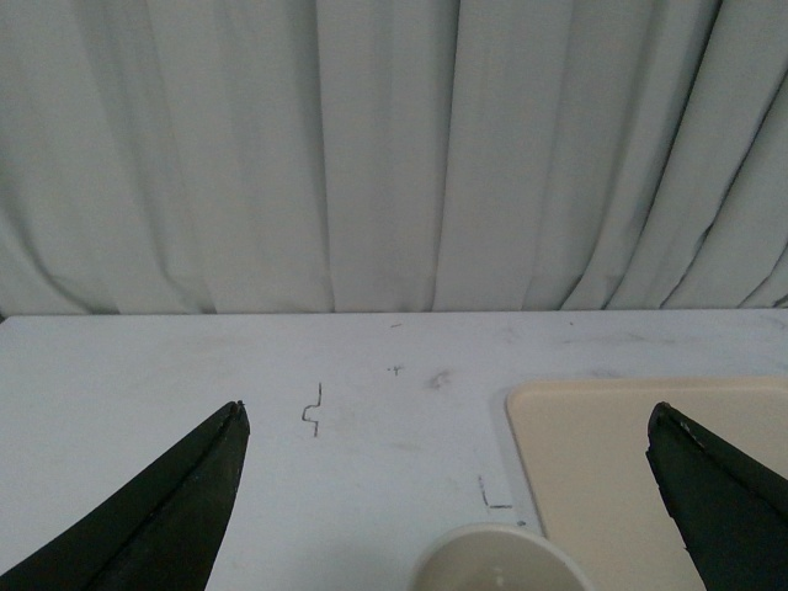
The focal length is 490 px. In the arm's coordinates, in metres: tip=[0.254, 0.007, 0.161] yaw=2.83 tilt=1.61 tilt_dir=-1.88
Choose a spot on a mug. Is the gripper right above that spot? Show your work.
Mug: pixel (493, 560)
Going straight down, the gripper lands: below the picture
Error right in the picture: about 0.050 m
Error up in the picture: about 0.092 m
Picture right, in the arm's axes = (cos(yaw), sin(yaw)) = (cos(2.83), sin(2.83)) = (-0.952, 0.307)
Picture up, in the arm's axes = (-sin(yaw), cos(yaw)) = (-0.307, -0.952)
Move = error right * picture right + error up * picture up = 0.050 * (-0.952, 0.307) + 0.092 * (-0.307, -0.952) = (-0.076, -0.072) m
Goal = tip + move = (0.254, 0.007) + (-0.076, -0.072) = (0.178, -0.065) m
Length of the move = sqrt((-0.076)^2 + (-0.072)^2) = 0.105 m
Lined up (within 0.02 m)? 0.105 >= 0.02, so no
